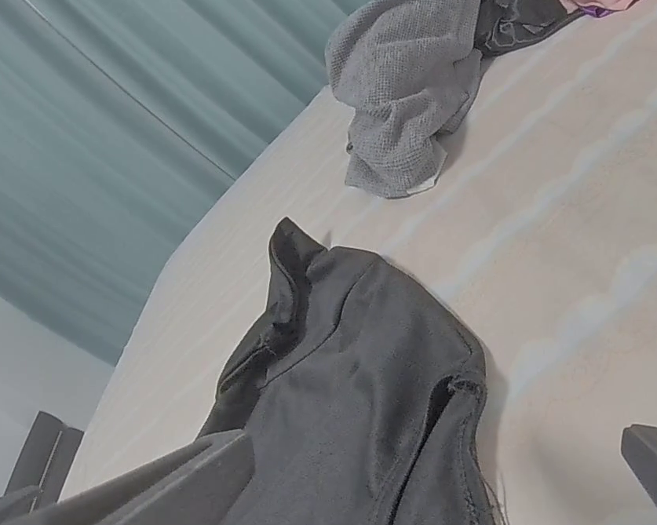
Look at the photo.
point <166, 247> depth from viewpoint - 195.7 cm
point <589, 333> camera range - 13.5 cm
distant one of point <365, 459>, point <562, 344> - point <365, 459>
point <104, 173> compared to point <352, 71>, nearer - point <352, 71>
